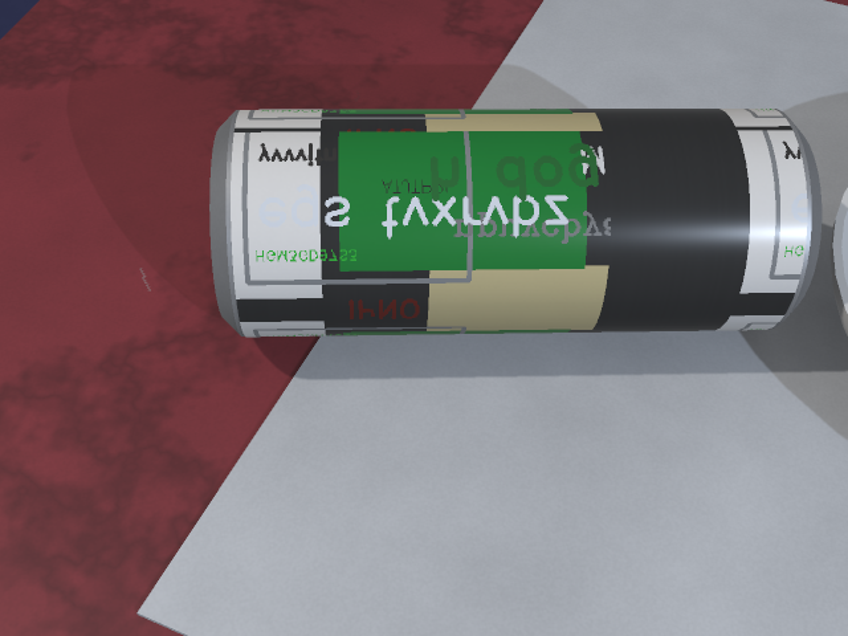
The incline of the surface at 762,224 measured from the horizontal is 50 degrees.
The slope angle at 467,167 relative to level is 22 degrees.
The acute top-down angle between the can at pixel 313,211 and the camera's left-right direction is 3 degrees.
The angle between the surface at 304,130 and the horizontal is 3 degrees.
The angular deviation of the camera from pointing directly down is 42 degrees.
